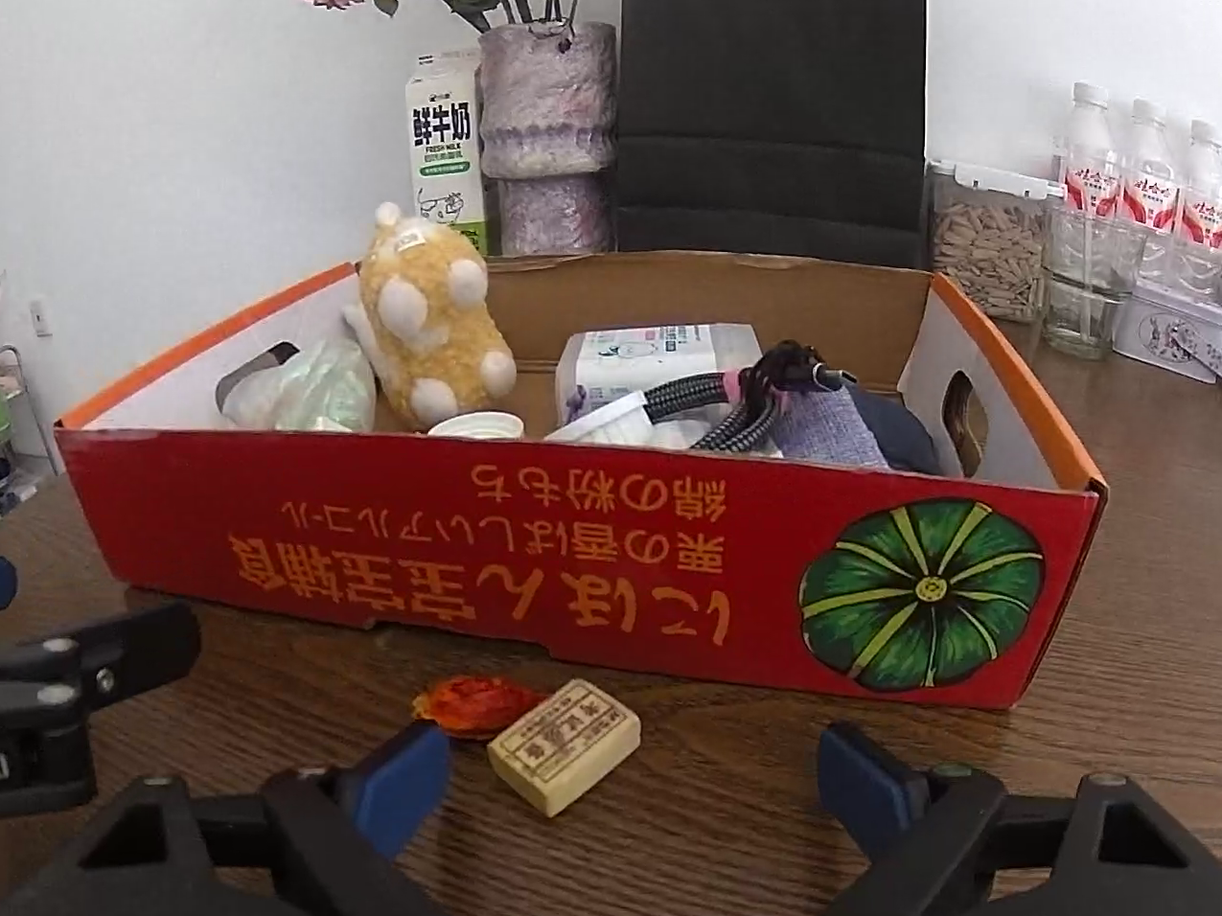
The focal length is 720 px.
1. Does reaching the yellow plush with the camera take a longer move than reaching the small paper-labelled block @ <574, 738>?
yes
2. Suppose a lens blur is added that grows stronger with distance from the camera. Which of the small paper-labelled block @ <574, 738> or the yellow plush would be more blurred?
the yellow plush
3. With a single light equally far from each, which of the small paper-labelled block @ <574, 738> or the yellow plush would shade a bigger patch of the surface behind it?
the yellow plush
4. If the hand sits mid-frame, which side of it, left or right, has less room to spare because of the knitted lilac cloth @ <824, 426>?
right
5. Hit the knitted lilac cloth @ <824, 426> sideways toward the nearest side edge of the frame. Which way is that, right or left?
right
